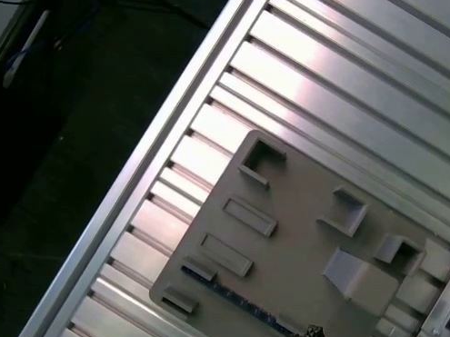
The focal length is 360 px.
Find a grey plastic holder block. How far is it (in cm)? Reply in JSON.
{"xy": [397, 251], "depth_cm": 35.9}
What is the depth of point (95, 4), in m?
1.18
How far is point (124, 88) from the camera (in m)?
1.20
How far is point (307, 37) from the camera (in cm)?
38.3
